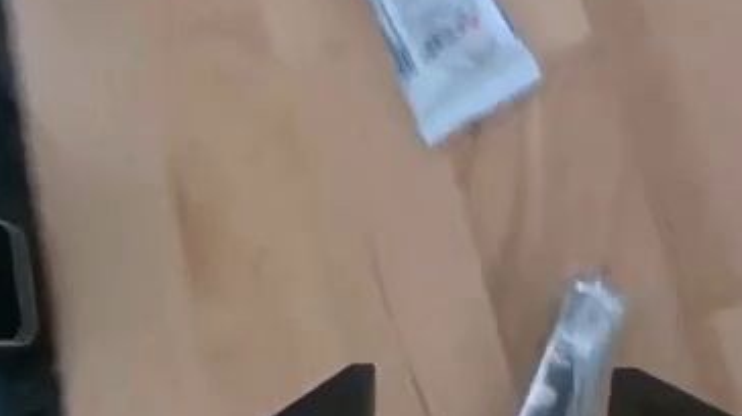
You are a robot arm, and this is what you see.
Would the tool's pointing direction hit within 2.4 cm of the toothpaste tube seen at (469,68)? No
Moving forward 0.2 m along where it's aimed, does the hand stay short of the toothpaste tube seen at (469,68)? No
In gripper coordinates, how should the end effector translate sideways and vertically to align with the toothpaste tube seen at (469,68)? Left by 0.3 cm, then up by 4.6 cm
